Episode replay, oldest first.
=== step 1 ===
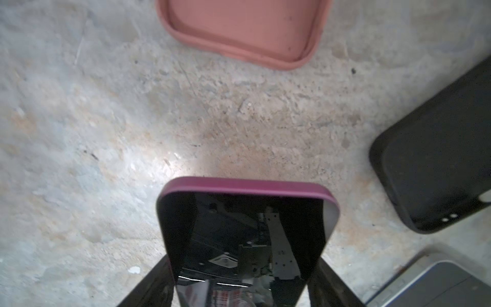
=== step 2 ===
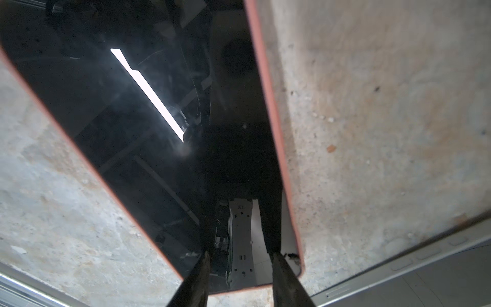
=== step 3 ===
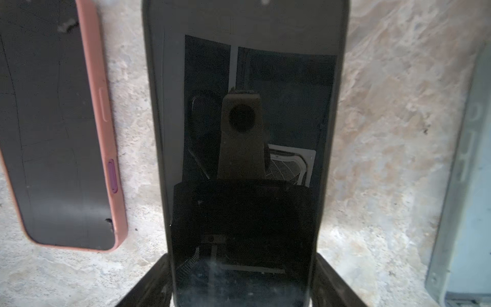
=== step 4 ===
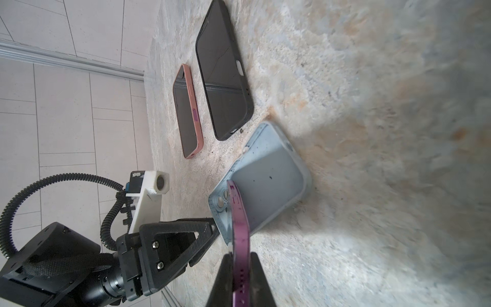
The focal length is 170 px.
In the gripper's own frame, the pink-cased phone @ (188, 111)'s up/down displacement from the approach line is thirty-one millimetres up.
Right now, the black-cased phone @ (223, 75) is one hundred ninety-two millimetres from the gripper tips.
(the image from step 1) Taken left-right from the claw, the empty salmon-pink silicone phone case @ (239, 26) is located three millimetres to the right.
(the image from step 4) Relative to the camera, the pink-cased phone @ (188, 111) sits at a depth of two hundred ninety-seven millimetres.
